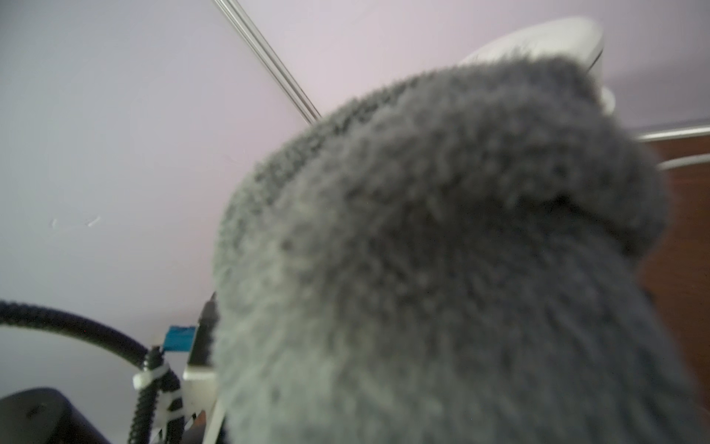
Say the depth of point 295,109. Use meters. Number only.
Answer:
0.676
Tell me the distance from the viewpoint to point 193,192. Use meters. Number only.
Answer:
0.525
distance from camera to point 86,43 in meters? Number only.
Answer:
0.417
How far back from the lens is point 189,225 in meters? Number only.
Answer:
0.524
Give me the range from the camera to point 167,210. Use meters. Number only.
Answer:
0.495
